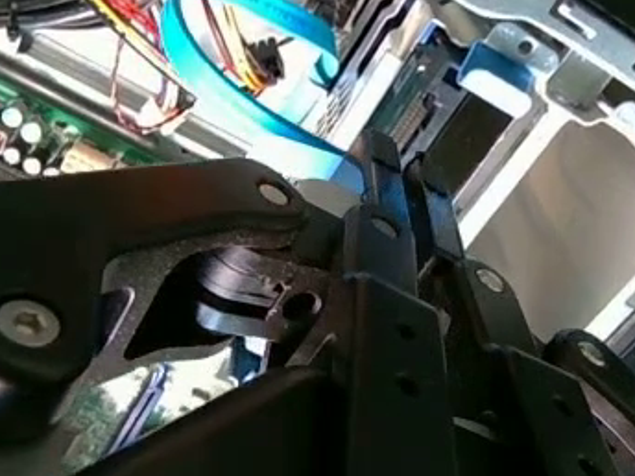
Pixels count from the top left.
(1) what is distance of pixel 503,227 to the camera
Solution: 306mm
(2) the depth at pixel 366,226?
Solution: 120mm
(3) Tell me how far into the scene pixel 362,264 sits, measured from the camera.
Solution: 108mm
